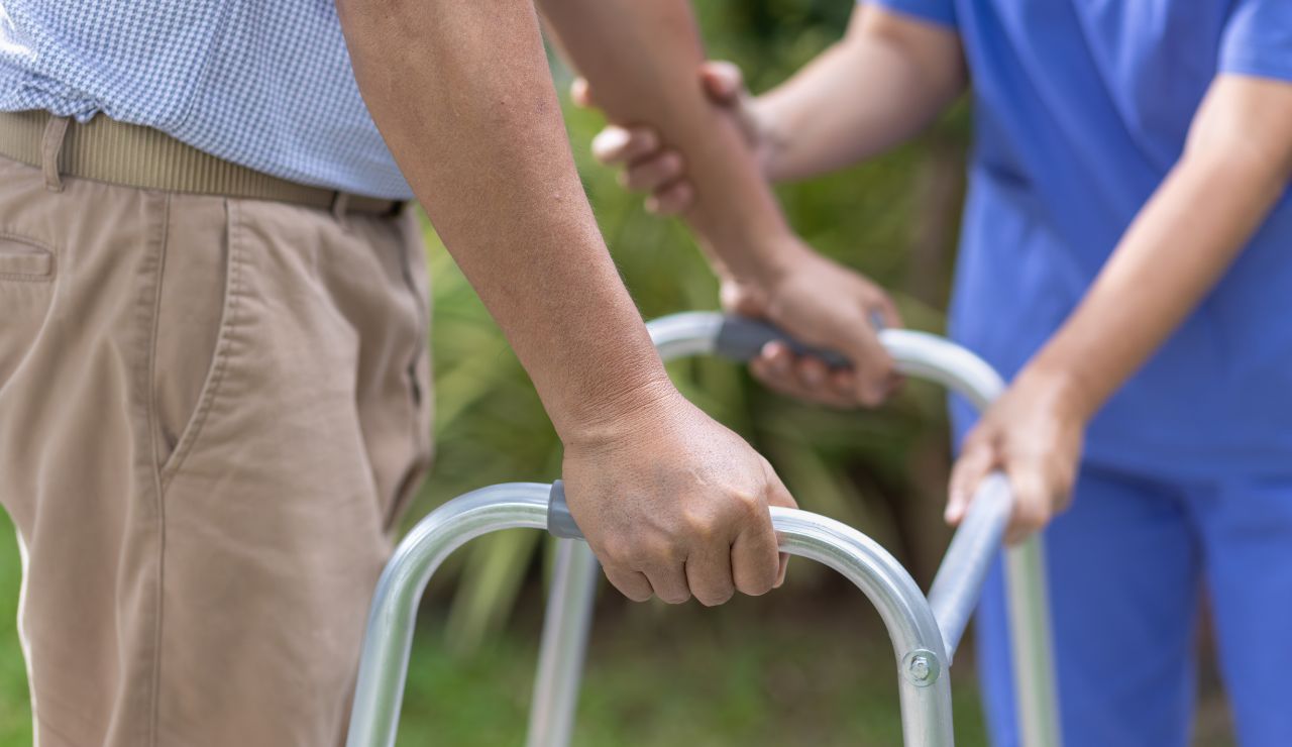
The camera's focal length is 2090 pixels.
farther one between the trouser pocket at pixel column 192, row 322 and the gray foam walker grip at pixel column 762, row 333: The gray foam walker grip
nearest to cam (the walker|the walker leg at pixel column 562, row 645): The walker
